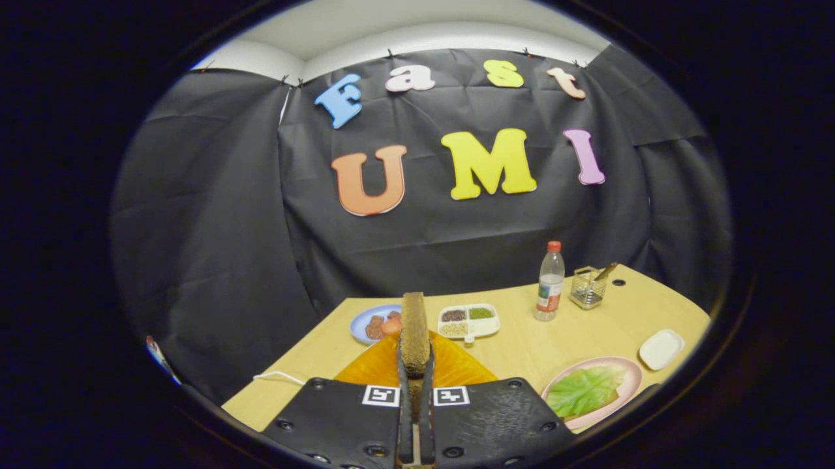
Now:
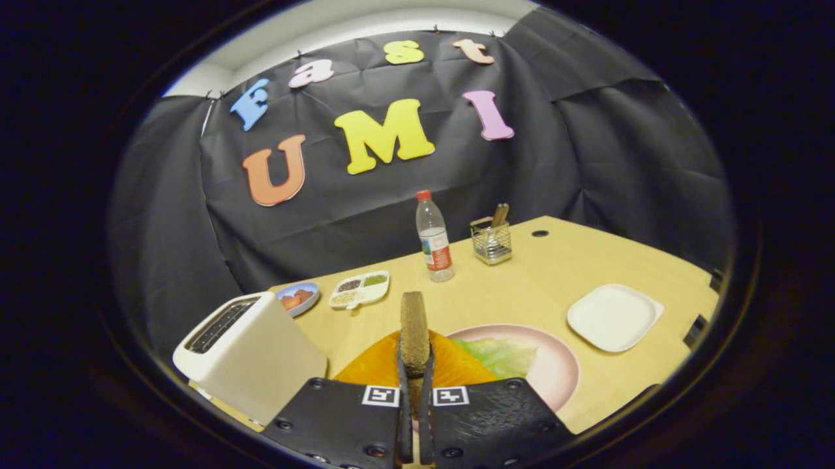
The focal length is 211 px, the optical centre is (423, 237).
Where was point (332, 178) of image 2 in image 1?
[433, 199]
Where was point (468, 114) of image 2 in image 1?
[567, 153]
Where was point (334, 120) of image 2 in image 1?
[440, 137]
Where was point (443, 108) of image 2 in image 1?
[546, 144]
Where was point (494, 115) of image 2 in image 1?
[590, 158]
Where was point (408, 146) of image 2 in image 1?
[513, 180]
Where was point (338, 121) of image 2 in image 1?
[445, 139]
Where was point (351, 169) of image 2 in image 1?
[455, 194]
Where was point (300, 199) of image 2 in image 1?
[395, 214]
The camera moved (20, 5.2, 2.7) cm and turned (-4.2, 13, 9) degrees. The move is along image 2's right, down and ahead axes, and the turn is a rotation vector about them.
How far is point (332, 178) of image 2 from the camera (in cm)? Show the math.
Match in image 1: (433, 199)
Lens distortion: too large to triangulate
Estimated depth ≈ 74.4 cm
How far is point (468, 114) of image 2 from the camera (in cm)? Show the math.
Match in image 1: (567, 153)
Lens distortion: too large to triangulate
Estimated depth ≈ 75.1 cm
